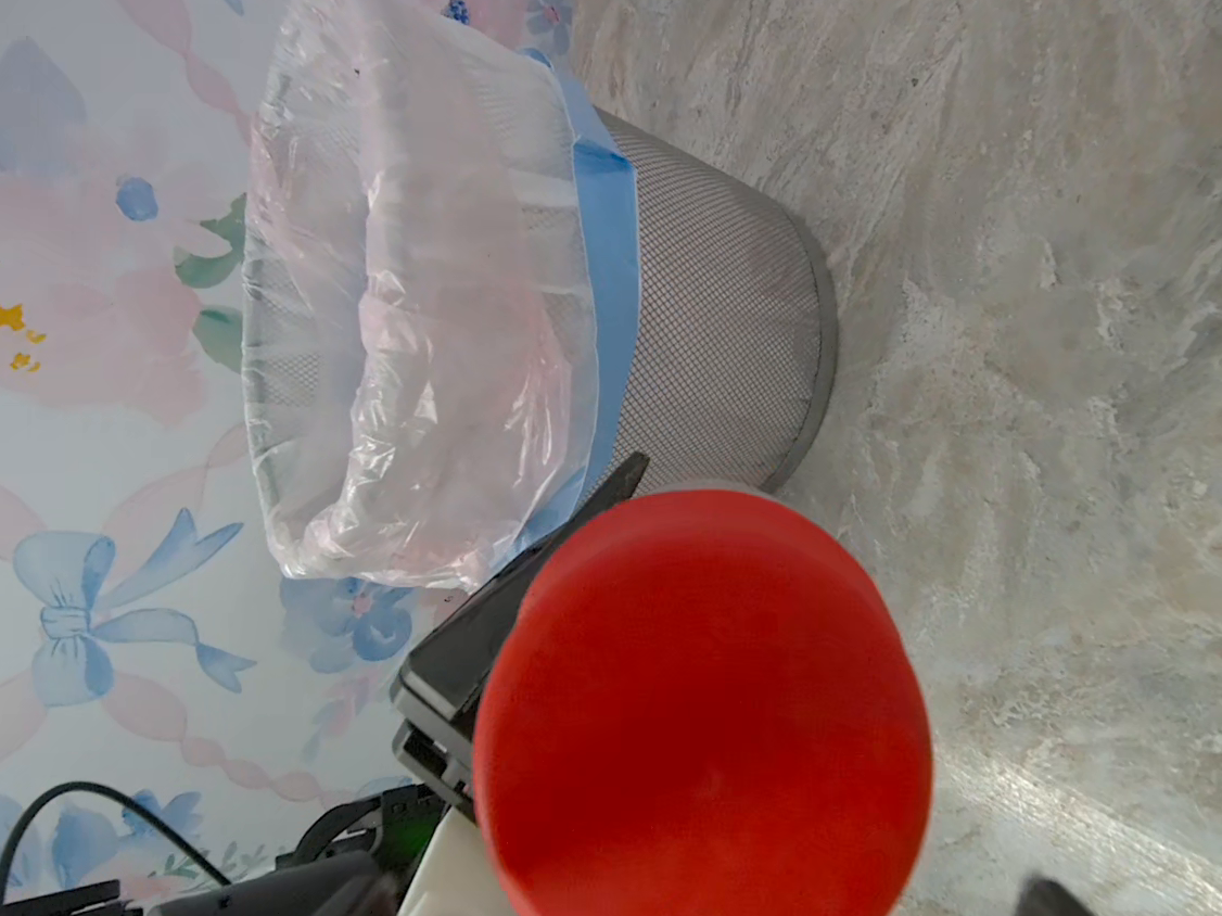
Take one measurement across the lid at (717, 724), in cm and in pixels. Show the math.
Physical span ≈ 6.2 cm
Edges: (518, 910), (872, 580)
Span in the image = sqrt((872 - 518)^2 + (910 - 580)^2) = 484 px
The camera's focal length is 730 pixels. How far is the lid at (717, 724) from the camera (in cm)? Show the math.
Depth = focal length * physical span / span in the image = 730 * 6.2 / 484 = 9.4 cm
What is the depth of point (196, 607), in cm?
65.3
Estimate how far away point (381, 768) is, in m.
0.80
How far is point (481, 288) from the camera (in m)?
0.28
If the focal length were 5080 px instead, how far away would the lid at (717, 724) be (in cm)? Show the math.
Depth = focal length * physical span / span in the image = 5080 * 6.2 / 484 = 65.1 cm
